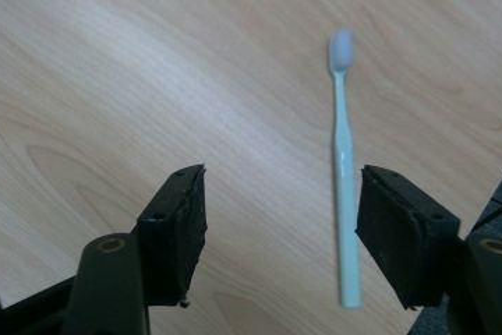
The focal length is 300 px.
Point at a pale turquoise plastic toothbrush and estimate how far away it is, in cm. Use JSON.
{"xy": [343, 152], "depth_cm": 20.7}
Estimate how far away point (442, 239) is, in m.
0.069
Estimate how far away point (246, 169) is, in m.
0.202
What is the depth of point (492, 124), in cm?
22.8
